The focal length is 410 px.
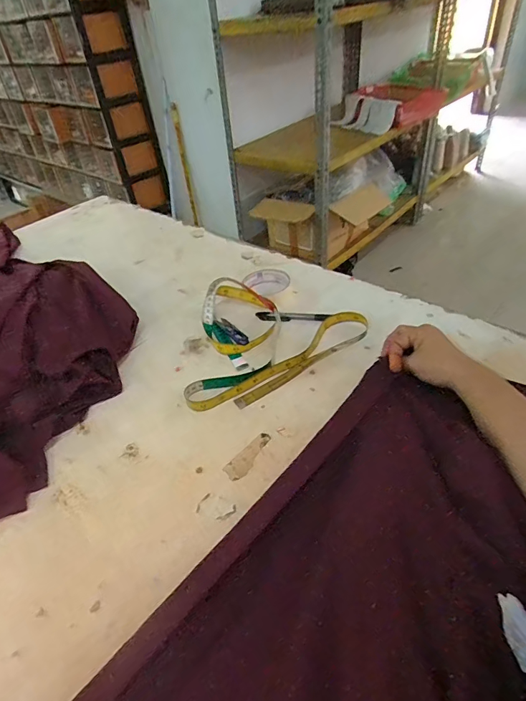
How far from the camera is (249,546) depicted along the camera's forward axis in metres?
0.392

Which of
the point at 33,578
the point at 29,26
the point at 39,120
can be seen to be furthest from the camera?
the point at 39,120

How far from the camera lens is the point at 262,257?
2.593ft

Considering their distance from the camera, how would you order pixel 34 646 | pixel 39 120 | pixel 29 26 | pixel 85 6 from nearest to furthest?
pixel 34 646 → pixel 85 6 → pixel 29 26 → pixel 39 120

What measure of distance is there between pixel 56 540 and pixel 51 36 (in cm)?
219.2

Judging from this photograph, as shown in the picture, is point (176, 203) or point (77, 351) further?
point (176, 203)

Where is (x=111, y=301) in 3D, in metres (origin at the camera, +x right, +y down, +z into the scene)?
(-0.240, -0.078, 0.656)

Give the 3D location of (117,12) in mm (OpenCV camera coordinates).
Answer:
(-603, -1404, 1719)

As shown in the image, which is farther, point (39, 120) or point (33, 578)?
point (39, 120)

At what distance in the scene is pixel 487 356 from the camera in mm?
540

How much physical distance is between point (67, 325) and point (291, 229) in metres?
1.395

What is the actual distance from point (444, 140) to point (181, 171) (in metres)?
1.485

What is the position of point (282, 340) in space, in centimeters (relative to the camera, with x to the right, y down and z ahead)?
(2.8, -1.4, 59.3)

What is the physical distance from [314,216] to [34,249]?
1.121 metres

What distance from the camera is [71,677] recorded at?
32.7cm

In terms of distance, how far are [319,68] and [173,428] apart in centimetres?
136.3

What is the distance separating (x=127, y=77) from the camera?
6.157ft

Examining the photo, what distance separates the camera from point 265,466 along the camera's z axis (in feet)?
1.483

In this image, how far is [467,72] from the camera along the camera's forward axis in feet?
6.992

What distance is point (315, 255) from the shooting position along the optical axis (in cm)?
184.3

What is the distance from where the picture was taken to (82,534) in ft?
1.368

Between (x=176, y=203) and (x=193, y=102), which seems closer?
(x=193, y=102)

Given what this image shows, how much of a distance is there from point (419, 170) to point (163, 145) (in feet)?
4.594
